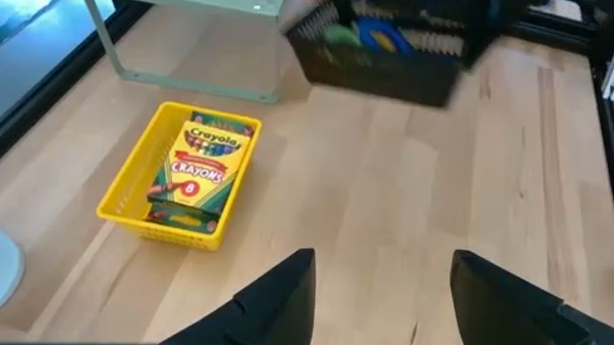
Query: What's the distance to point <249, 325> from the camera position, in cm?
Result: 6.5
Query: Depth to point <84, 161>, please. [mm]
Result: 472
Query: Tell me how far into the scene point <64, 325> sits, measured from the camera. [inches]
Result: 14.2
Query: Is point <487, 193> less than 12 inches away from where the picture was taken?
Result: No
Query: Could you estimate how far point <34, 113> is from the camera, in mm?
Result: 534
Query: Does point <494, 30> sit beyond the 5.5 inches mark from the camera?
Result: Yes
